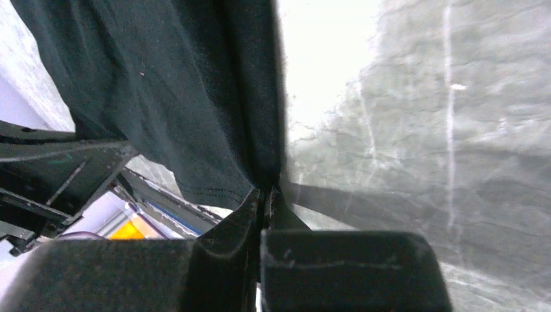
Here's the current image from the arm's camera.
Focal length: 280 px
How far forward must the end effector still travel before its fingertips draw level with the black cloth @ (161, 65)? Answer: ~38 mm
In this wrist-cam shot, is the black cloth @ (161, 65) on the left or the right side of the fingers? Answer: left
